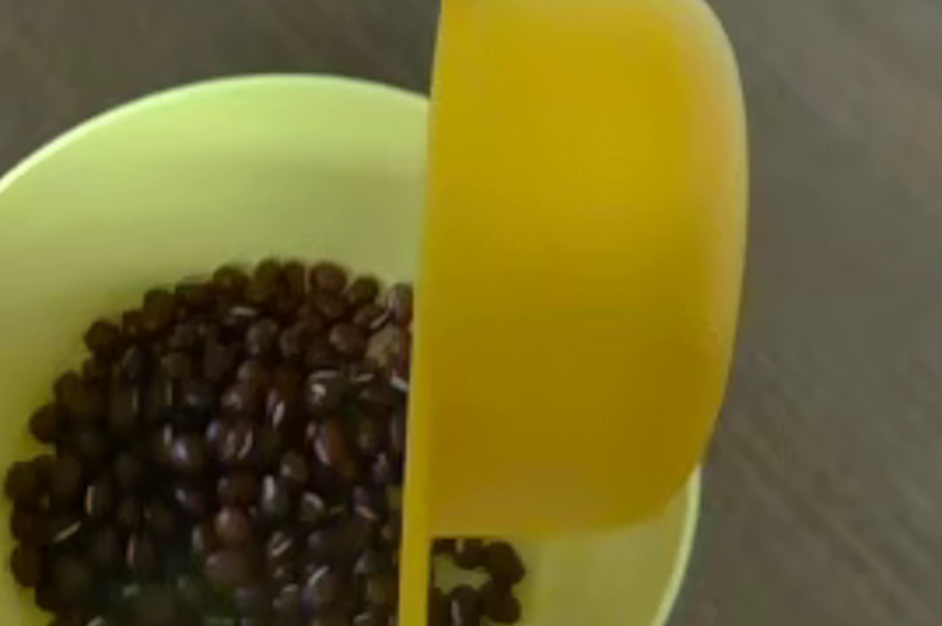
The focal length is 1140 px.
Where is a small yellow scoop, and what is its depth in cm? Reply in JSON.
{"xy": [586, 120], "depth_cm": 9.9}
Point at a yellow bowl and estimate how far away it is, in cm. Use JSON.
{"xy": [267, 166], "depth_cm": 20.2}
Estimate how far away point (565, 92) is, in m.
0.10
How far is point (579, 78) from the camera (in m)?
0.10
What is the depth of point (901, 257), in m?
0.30
